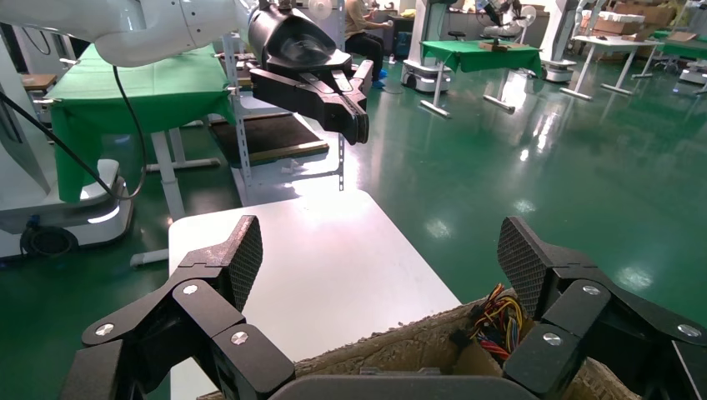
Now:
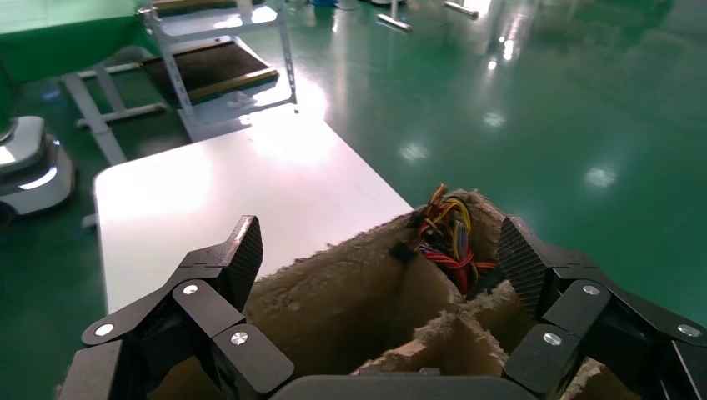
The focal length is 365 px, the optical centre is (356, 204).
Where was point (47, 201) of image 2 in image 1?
[105, 235]
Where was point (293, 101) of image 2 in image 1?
[339, 173]
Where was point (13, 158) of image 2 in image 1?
[88, 195]
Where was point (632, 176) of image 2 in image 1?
[667, 282]
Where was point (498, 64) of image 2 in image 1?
[530, 156]
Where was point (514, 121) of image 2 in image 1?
[544, 211]
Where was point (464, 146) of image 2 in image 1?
[495, 231]
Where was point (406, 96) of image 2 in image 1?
[441, 177]
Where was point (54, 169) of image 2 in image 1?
[117, 208]
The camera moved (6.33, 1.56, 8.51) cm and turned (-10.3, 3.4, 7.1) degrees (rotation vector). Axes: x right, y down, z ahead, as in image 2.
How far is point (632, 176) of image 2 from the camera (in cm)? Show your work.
Same point in image 1: (667, 282)
Lens distortion: small
With the camera's turn undone = (667, 282) rotated by (10.3, -3.4, -7.1) degrees = (631, 178)
Disparity in y = 178 - 176 = 2 px, too small to triangulate
Depth ≈ 191.4 cm
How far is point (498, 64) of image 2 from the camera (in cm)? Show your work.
Same point in image 1: (530, 156)
Lens distortion: small
With the camera's turn undone = (530, 156) rotated by (10.3, -3.4, -7.1) degrees = (500, 69)
Disparity in y = 69 - 64 = 5 px, too small to triangulate
Depth ≈ 300.5 cm
